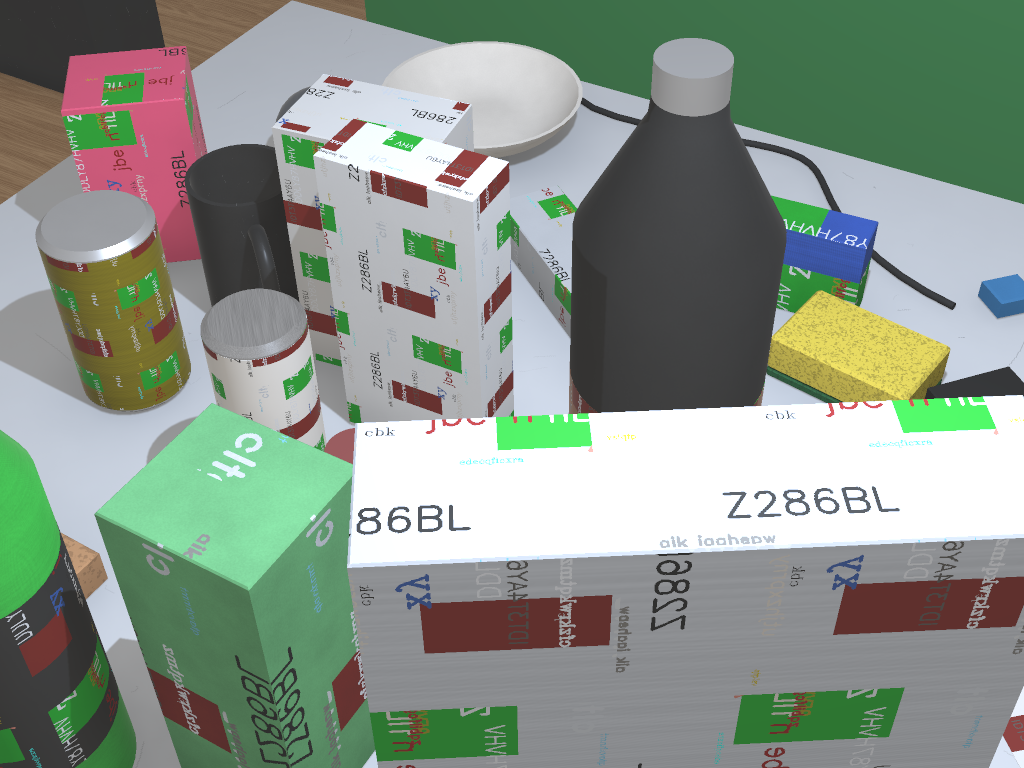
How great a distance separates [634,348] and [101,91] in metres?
0.461

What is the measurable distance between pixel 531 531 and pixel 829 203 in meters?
0.644

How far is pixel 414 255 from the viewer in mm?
686

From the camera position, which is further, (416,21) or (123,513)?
(416,21)

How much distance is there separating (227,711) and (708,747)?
0.224m

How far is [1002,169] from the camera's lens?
1084 mm

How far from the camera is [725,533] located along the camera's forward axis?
37.3 centimetres

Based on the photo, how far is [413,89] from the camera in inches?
41.32

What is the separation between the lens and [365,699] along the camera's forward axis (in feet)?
2.007

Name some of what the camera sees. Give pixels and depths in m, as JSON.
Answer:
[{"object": "mug", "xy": [242, 228], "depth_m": 0.806}]

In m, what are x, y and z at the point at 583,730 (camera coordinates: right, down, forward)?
(0.023, 0.110, 0.427)

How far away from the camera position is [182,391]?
82.8 cm

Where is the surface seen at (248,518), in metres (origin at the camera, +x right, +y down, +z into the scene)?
(-0.100, 0.051, 0.510)

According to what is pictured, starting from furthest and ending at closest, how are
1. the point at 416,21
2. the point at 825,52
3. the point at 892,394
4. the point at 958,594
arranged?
the point at 416,21 > the point at 825,52 > the point at 892,394 > the point at 958,594

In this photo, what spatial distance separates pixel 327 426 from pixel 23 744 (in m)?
0.285

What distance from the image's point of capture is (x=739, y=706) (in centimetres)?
42.2

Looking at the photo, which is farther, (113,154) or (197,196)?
(113,154)

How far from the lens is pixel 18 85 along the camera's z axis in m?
2.379
